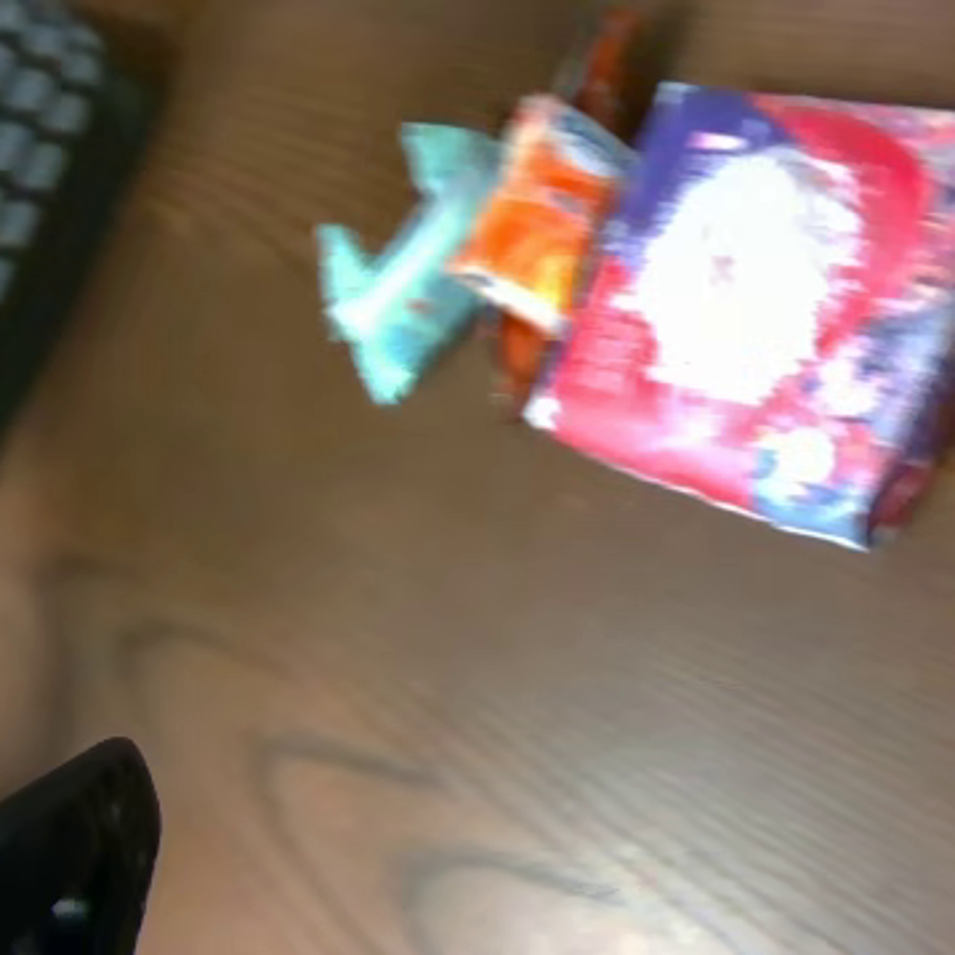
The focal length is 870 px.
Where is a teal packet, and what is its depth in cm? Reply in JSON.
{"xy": [397, 307], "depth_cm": 35.2}
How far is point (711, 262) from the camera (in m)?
0.27
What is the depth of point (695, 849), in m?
0.30
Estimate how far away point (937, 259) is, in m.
0.24
